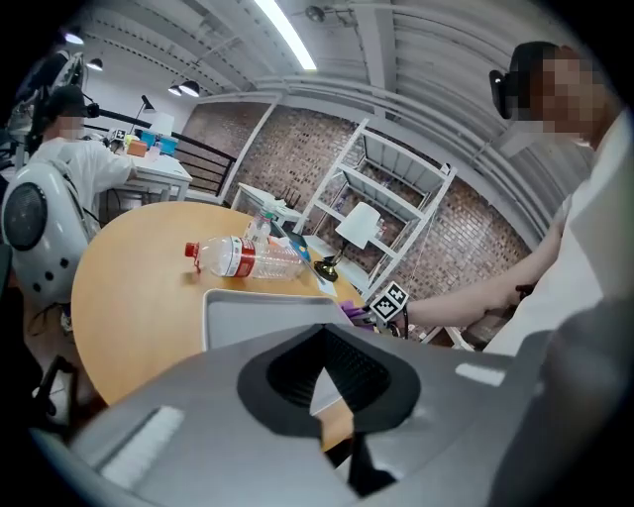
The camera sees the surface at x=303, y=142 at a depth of 81.4 inches.
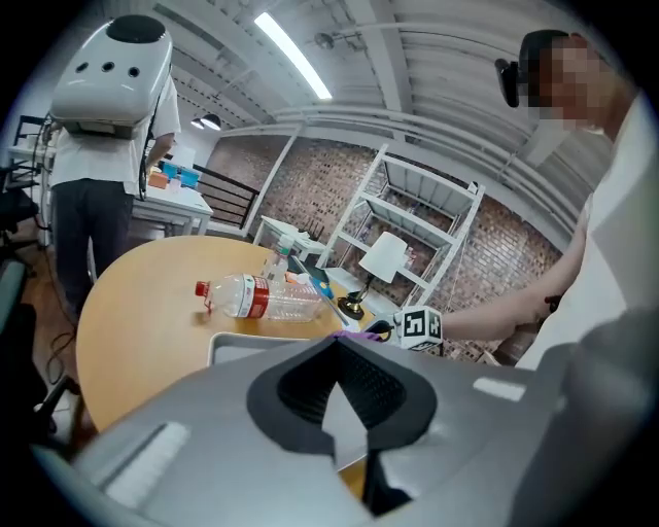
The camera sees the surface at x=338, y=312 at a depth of 19.5 inches.
